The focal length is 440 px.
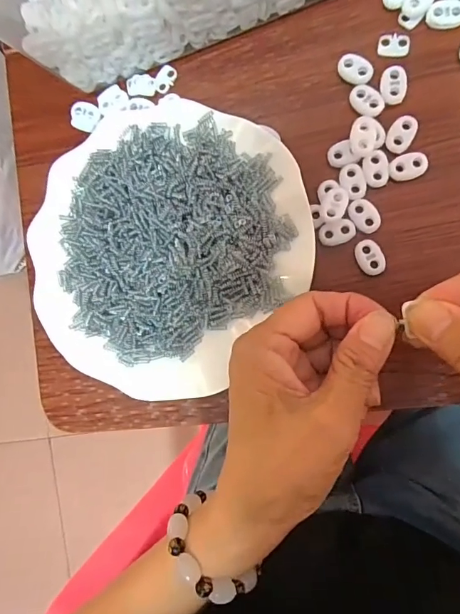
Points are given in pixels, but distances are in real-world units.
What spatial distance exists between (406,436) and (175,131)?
0.344 meters

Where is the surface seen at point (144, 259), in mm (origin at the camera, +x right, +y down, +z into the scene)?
(-57, -32, 294)

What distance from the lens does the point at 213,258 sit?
0.280 m

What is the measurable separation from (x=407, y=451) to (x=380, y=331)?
270mm

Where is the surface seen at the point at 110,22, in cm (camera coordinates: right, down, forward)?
(-7.1, -17.0, 26.2)

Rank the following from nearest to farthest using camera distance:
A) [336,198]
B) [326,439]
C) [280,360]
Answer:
[326,439] → [280,360] → [336,198]

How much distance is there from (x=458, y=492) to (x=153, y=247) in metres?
0.333

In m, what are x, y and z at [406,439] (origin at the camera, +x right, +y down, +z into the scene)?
(0.169, 0.127, 0.422)

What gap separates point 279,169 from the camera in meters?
0.271

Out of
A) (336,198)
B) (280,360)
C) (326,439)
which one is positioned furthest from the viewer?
(336,198)

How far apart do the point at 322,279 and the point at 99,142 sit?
6.95 inches

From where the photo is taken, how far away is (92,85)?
1.027 ft

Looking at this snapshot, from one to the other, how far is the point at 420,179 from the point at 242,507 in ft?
0.709

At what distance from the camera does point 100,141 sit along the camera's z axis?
0.299 metres

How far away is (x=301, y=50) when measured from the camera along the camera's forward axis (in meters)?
0.298

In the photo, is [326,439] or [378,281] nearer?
[326,439]

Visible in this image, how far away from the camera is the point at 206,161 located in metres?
0.277

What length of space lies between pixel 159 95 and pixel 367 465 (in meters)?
0.402

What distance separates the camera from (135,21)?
25.8 cm

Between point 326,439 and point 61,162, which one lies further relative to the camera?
point 61,162

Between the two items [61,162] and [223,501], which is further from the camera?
[61,162]

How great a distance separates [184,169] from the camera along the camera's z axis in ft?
0.911

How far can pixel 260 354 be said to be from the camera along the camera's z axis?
0.667 feet
